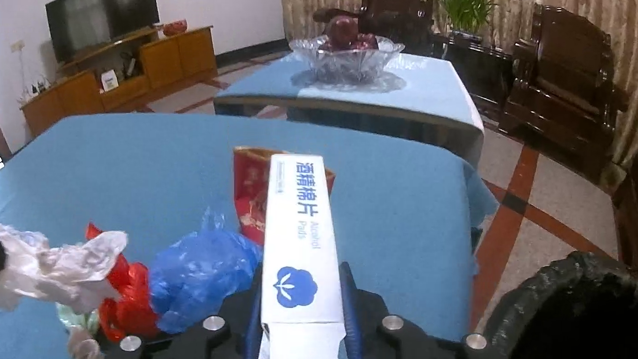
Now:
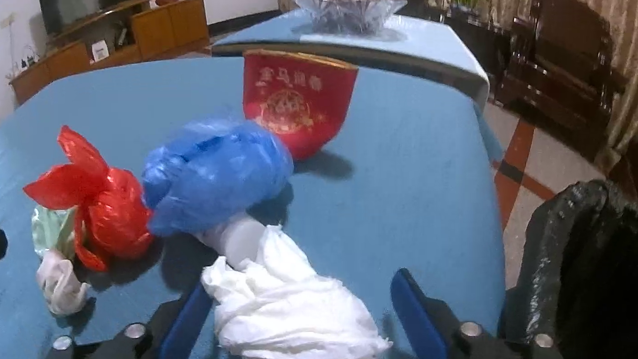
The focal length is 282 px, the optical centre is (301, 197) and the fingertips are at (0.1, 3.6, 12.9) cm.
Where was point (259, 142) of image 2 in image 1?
[241, 263]
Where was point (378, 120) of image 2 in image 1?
[367, 191]
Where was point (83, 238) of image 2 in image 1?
[107, 319]
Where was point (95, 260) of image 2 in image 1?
[117, 336]
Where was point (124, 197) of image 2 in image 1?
[143, 291]
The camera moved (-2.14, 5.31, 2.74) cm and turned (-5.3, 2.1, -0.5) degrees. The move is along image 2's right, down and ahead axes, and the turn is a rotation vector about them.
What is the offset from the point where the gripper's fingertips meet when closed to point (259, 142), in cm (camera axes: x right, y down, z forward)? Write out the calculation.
Match in image 1: (241, 263)
Lens distortion: small
With the camera's turn undone = (241, 263) rotated by (5.3, -2.1, 0.5) degrees = (231, 236)
Parallax in y = 236 - 142 = 94 px
Pixels from centre = 236 - 197 = 39 px
Depth = (focal length × move down - pixels from centre × move ahead) / parallax = (282 × 5.31 - 39 × 2.74) / 94 = (1497.42 - 106.86) / 94 = 1390.56 / 94 = 14.8 cm
Right of the camera = (x - centre x) × depth / focal length = (259 - 301) × 14.8 / 282 = -2.2 cm
Down from the camera = (y - centre y) × depth / focal length = (142 - 197) × 14.8 / 282 = -2.9 cm
Offset = (right, down, depth) - fingertips = (-2.2, -2.9, 14.8) - (0.1, 3.6, 12.9) = (-2.3, -6.5, 1.9) cm
Would the fingertips close on that exact spot? no
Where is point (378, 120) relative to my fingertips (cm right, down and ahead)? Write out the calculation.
Match in image 1: (367, 191)
Lens distortion: too large to triangulate
Depth by eye ≈ 26.1 cm
Right of the camera ≈ 7.5 cm
Down from the camera ≈ -7.6 cm
Offset = (right, down, depth) - fingertips = (7.5, -7.6, 26.1) - (0.1, 3.6, 12.9) = (7.4, -11.2, 13.2) cm
Would the fingertips close on that exact spot? no
